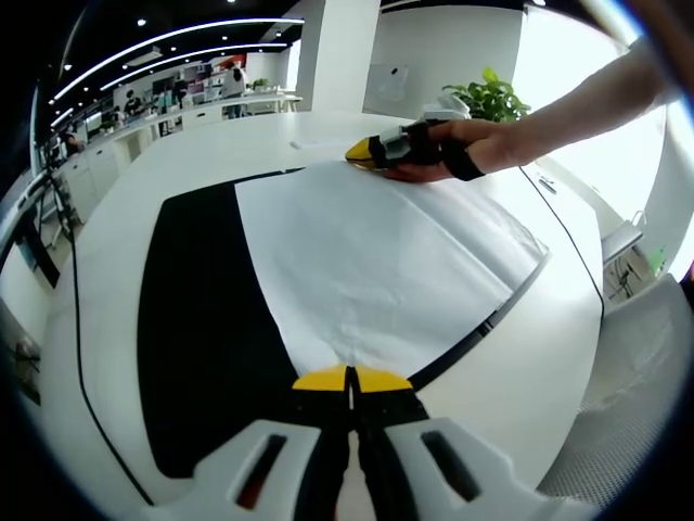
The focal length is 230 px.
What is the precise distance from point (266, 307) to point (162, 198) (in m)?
0.266

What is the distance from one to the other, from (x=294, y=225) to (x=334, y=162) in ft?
0.571

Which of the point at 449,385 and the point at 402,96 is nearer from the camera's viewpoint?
the point at 449,385

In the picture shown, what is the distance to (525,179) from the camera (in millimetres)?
615

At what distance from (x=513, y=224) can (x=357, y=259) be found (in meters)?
0.253

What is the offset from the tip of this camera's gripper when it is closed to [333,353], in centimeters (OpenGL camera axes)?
(-1.3, 0.4, -1.2)

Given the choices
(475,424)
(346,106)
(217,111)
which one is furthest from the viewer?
(346,106)

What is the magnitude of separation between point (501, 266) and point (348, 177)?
220 mm

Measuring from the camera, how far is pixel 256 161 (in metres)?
0.344

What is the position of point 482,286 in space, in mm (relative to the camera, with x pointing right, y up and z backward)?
(115, -22, -175)

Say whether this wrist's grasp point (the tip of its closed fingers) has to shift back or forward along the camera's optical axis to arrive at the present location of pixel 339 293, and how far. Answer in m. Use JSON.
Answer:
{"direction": "forward", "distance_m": 0.045}

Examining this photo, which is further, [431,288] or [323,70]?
[323,70]

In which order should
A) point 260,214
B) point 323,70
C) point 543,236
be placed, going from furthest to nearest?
point 323,70
point 543,236
point 260,214

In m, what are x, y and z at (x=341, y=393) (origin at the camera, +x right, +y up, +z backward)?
(-0.004, -0.053, -0.080)

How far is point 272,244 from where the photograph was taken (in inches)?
7.54

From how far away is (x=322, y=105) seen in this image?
7.596 ft

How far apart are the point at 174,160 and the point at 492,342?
0.616m

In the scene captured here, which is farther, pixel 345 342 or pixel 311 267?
pixel 311 267

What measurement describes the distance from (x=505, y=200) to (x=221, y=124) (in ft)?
3.038

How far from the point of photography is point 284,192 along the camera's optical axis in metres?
0.260

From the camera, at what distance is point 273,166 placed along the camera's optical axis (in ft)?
1.072

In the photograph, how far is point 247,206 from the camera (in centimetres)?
23.2

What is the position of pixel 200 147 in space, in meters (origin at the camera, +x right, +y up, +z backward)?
(-0.366, 0.278, -0.419)

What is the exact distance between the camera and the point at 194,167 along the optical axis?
0.321m

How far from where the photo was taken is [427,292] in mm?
166

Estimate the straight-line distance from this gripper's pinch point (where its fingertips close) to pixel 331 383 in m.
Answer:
0.031

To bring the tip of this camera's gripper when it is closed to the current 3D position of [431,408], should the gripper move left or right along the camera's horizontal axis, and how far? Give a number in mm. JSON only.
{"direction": "right", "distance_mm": 44}
